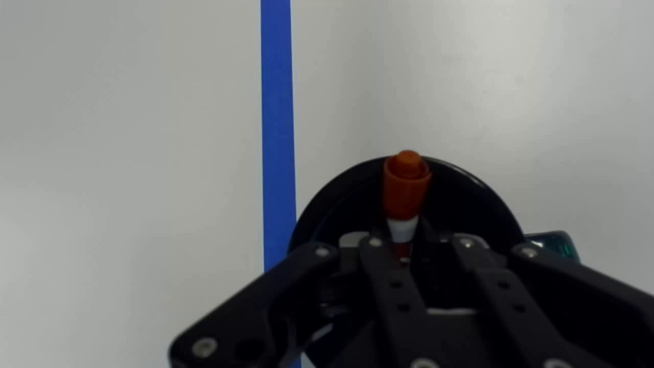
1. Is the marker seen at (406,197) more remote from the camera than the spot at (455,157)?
no
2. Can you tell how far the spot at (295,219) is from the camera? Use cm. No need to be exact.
26 cm
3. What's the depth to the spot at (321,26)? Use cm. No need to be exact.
28 cm
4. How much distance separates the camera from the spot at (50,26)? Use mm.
325 mm
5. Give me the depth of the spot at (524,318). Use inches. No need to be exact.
3 in
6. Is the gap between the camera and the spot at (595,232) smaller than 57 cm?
yes
